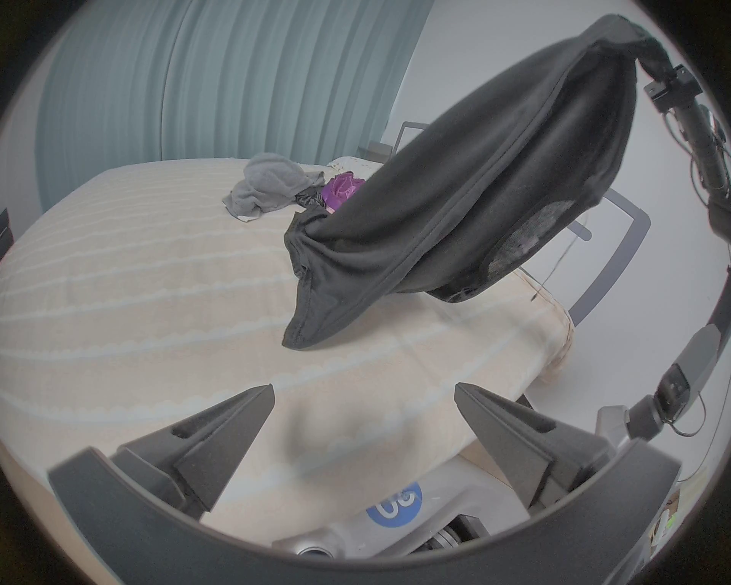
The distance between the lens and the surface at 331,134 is 50.2 inches.
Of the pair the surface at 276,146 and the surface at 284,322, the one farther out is the surface at 276,146.
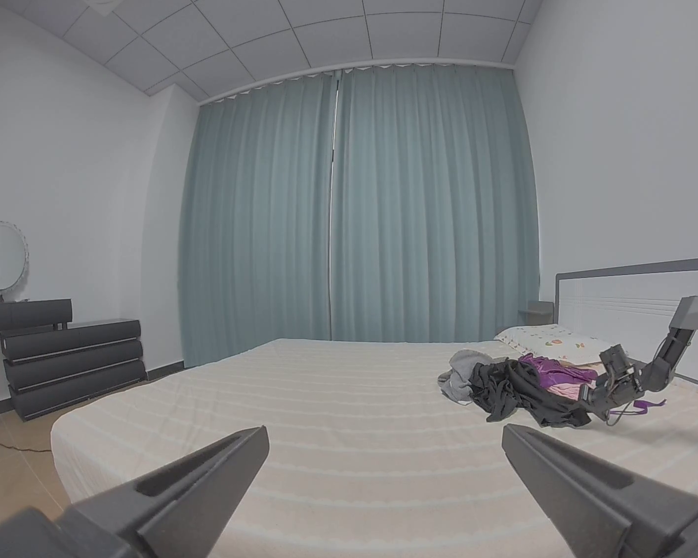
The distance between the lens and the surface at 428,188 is 75.3 inches.
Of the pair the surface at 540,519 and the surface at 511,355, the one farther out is the surface at 511,355.
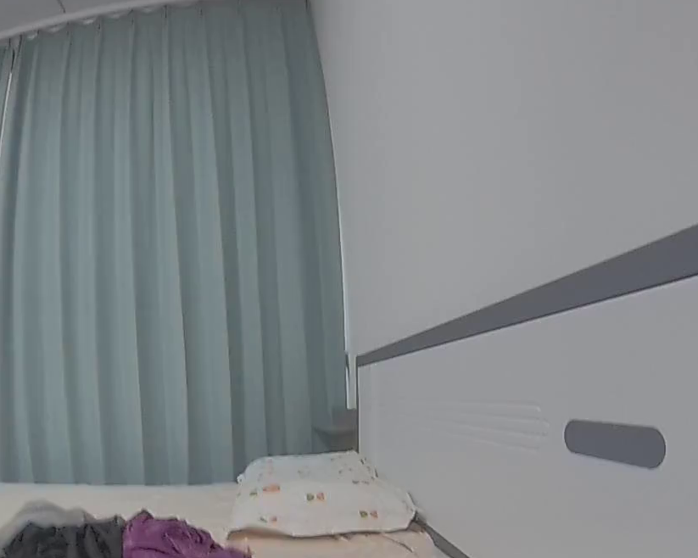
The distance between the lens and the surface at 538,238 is 24.1 inches.
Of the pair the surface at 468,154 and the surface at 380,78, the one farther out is the surface at 380,78.
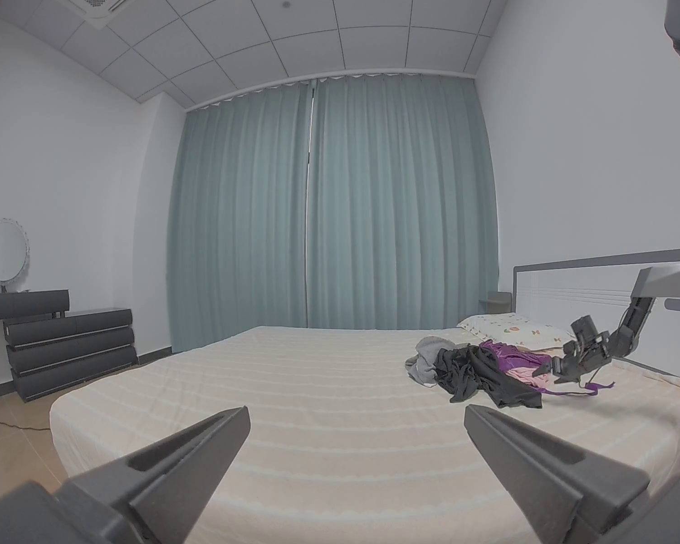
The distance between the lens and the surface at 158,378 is 26.4 inches.
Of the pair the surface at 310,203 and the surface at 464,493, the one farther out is the surface at 310,203.
